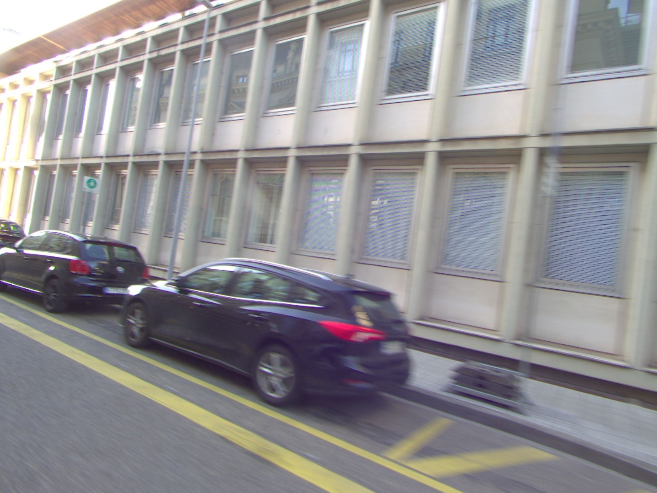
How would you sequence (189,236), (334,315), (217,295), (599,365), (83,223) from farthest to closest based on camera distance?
(83,223)
(189,236)
(599,365)
(217,295)
(334,315)

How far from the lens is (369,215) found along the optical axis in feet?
31.5

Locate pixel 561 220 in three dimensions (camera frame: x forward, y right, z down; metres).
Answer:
(7.30, 4.33, -0.46)

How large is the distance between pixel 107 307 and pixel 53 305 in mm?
1529

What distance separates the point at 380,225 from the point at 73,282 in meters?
6.12

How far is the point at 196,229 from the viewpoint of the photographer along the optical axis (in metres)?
13.1

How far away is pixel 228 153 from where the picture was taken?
12233mm

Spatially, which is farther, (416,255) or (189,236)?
(189,236)

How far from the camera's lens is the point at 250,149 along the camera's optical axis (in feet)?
38.3

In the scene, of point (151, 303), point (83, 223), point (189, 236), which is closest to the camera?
point (151, 303)

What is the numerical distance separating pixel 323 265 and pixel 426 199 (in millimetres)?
3120

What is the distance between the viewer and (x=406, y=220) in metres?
9.01

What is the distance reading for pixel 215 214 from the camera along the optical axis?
1350cm

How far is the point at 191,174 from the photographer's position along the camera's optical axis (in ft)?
44.9

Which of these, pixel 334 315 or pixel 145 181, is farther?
pixel 145 181

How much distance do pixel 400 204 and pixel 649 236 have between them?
4.63 metres

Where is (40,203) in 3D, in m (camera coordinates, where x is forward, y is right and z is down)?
(19.96, -13.49, -1.91)

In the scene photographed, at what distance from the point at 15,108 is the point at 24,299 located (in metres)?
20.6

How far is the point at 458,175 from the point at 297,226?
14.3 ft

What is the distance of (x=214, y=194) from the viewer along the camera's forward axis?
43.4 feet

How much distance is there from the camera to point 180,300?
5368 millimetres

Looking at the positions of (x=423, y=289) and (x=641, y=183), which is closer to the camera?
(x=641, y=183)

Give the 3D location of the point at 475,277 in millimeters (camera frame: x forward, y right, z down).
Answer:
(7937, 2947, 608)
